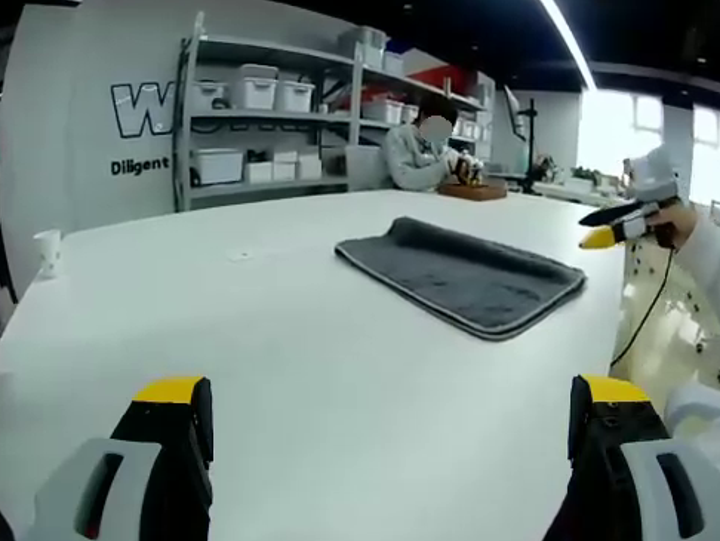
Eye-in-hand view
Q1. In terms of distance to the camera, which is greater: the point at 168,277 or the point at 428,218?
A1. the point at 428,218

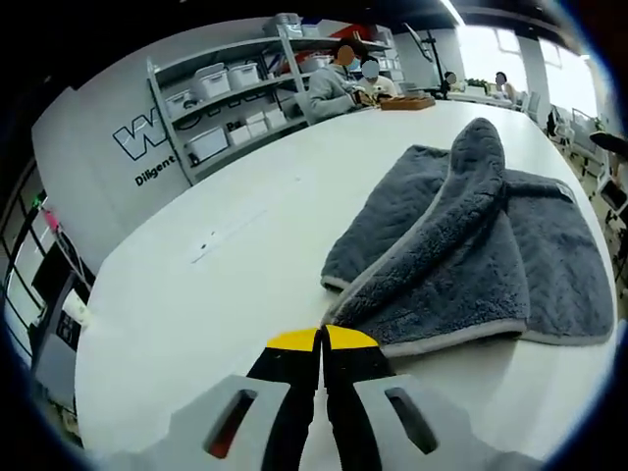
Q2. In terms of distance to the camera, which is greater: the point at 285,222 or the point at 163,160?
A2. the point at 163,160

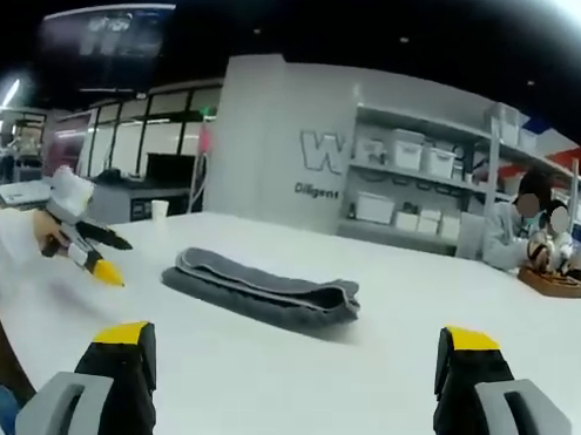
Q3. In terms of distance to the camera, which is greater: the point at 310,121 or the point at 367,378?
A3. the point at 310,121

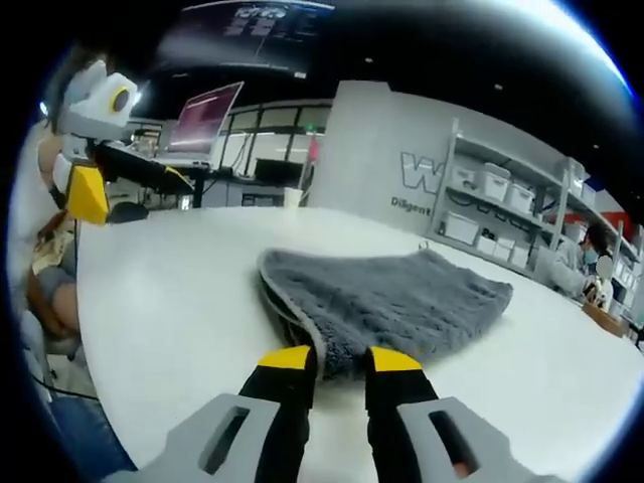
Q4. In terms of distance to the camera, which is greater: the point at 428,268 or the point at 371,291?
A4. the point at 428,268

